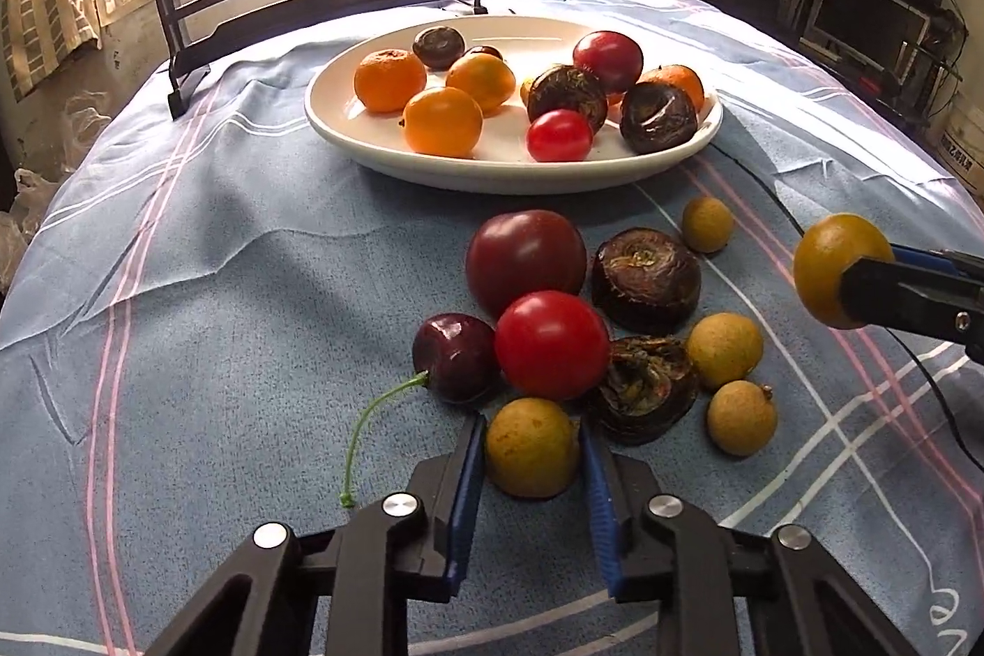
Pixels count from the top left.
Operator: check: width of the red tomato near column 553, row 342 < 1.3 cm? Format: JSON
Robot: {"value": false}
Operator: At what distance from the camera does the white plate appear, in centimeters? Format: JSON
Robot: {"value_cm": 30.4}
